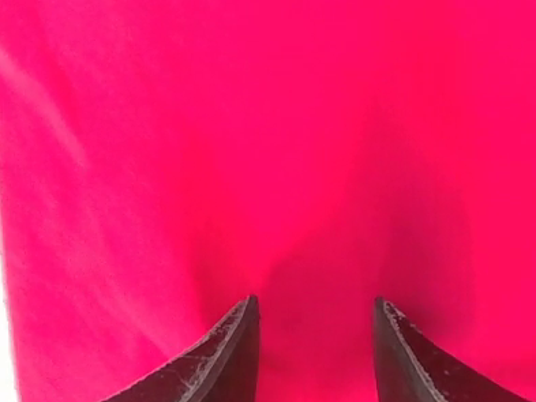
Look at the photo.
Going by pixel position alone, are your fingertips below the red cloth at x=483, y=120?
Yes.

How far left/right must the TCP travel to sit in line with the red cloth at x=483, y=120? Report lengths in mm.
47mm right.

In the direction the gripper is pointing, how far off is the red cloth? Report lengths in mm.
38mm.

